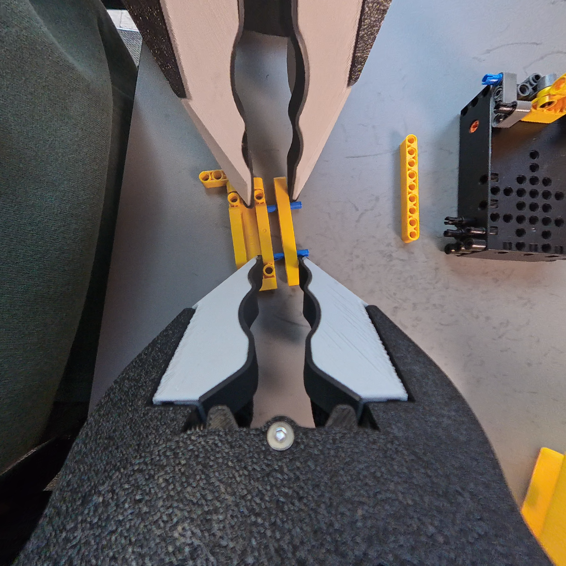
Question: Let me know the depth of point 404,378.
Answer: I'd say 6.8 centimeters.

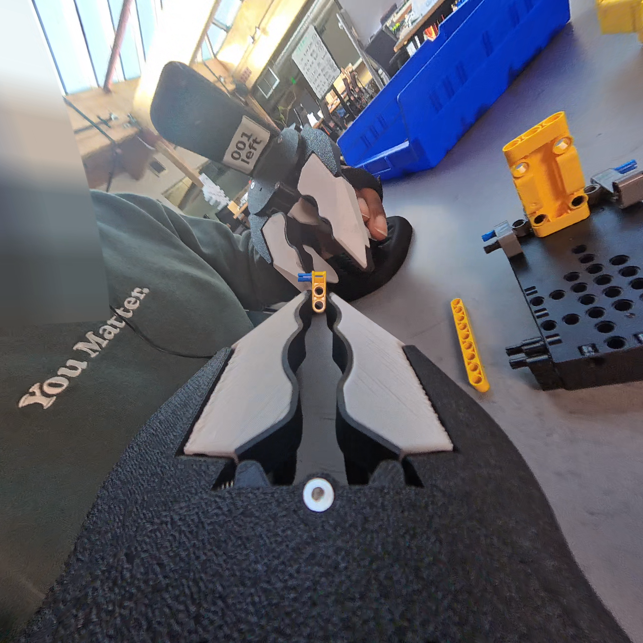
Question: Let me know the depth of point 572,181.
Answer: I'd say 13.2 centimeters.

